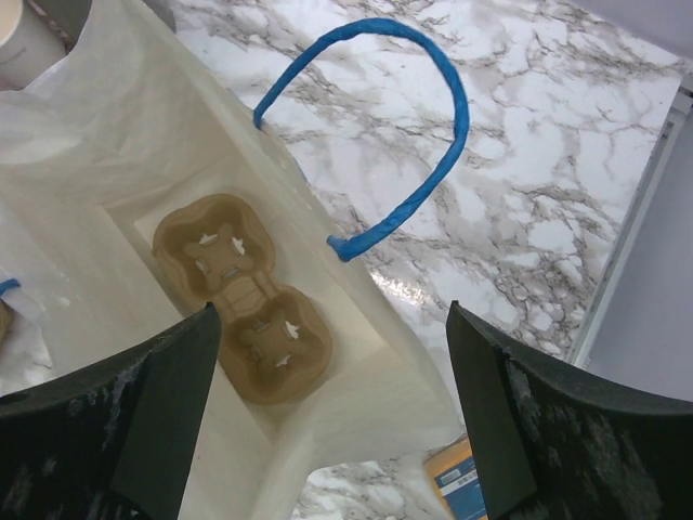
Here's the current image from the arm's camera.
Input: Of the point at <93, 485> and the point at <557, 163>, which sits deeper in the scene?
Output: The point at <557, 163>
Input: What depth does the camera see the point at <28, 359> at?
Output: Approximately 17.9 inches
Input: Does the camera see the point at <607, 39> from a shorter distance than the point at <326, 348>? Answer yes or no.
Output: No
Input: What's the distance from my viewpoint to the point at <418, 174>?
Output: Approximately 19.2 inches
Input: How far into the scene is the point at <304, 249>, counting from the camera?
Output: Approximately 18.7 inches
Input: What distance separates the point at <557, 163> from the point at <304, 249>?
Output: Approximately 12.3 inches
